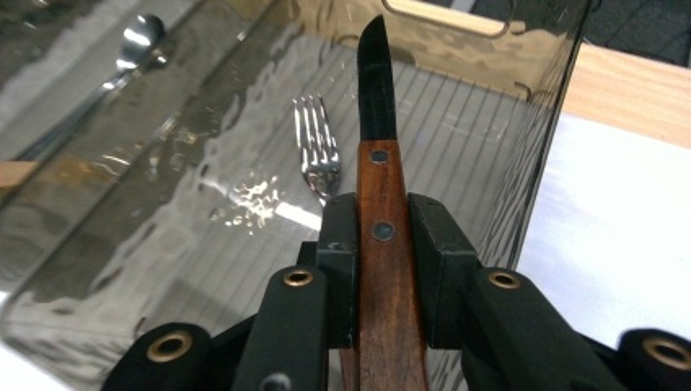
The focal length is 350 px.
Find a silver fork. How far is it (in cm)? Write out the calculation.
Position in the image: (316, 155)
Endpoints: (299, 152), (336, 147)
Span in pixels = √((336 - 299)² + (152 - 147)²) = 37 px
Real span ≈ 2.5 cm
Distance from the camera = focal length · real span / span in pixels = 350 · 2.5 / 37 = 23.6 cm
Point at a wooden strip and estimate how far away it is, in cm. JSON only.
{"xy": [628, 90], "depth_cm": 23.8}
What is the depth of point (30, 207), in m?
0.151
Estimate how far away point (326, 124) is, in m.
0.241
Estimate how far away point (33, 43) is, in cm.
27.5
